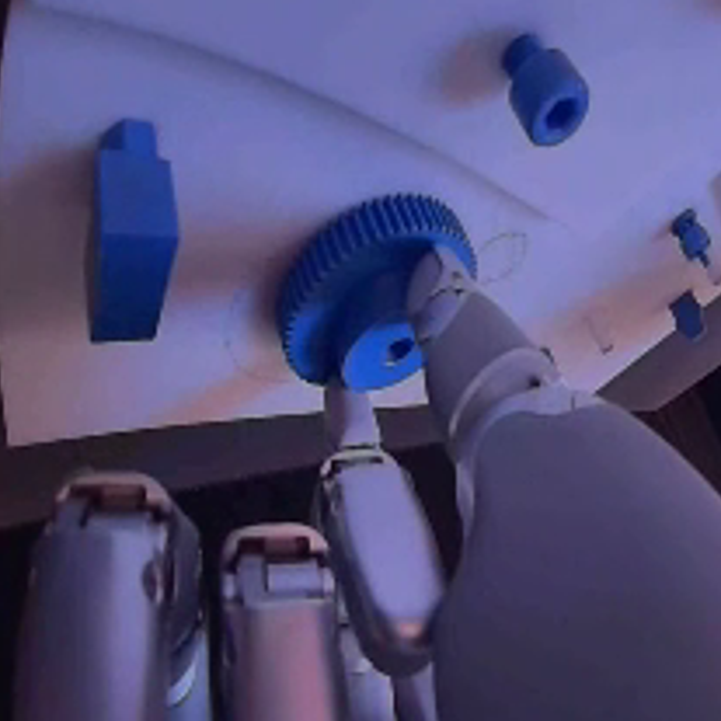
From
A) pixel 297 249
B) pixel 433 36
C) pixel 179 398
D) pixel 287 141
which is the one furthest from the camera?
pixel 179 398

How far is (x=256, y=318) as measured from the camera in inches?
5.44

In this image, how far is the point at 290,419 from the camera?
0.201m

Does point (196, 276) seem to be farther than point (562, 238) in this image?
No

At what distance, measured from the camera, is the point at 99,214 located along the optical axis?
69mm

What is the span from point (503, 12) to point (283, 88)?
0.041 metres

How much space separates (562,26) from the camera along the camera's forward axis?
0.078m

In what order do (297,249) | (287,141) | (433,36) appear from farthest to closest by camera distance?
(297,249) > (287,141) > (433,36)

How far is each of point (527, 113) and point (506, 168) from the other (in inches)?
1.24

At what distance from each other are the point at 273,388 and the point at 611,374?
0.284 m

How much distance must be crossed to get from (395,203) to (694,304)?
0.239 m

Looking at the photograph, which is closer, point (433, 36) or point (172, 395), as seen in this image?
point (433, 36)

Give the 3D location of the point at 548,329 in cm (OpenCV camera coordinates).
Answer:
(9.3, -1.5, 22.4)

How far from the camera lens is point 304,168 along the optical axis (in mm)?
104

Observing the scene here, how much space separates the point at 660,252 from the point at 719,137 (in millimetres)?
70

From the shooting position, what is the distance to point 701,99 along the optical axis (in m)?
0.102

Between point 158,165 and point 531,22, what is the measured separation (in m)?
0.068

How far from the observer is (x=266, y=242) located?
11.7 centimetres

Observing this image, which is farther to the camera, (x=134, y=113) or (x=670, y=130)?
(x=670, y=130)

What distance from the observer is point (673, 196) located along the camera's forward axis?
6.30 inches

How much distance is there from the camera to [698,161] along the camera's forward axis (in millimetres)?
146

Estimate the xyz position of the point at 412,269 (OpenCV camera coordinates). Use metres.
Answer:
(0.013, -0.019, 0.125)

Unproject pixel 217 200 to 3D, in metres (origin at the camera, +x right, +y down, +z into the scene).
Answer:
(-0.031, -0.028, 0.102)
